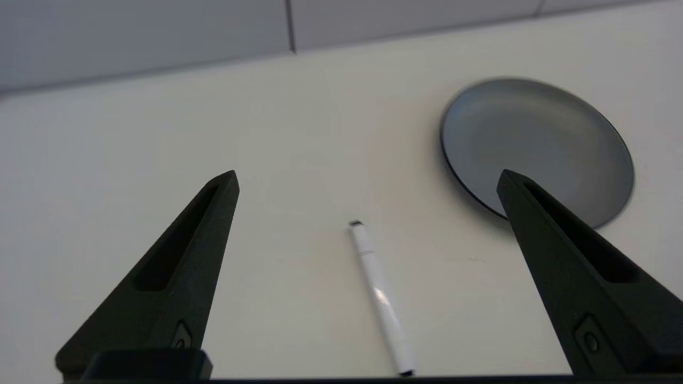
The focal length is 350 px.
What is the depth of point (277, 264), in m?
0.35
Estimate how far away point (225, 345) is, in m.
0.32
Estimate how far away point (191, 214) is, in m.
0.10
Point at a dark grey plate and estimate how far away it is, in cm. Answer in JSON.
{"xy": [520, 127], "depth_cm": 44.3}
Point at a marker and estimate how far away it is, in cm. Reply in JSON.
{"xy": [392, 331], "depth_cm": 32.2}
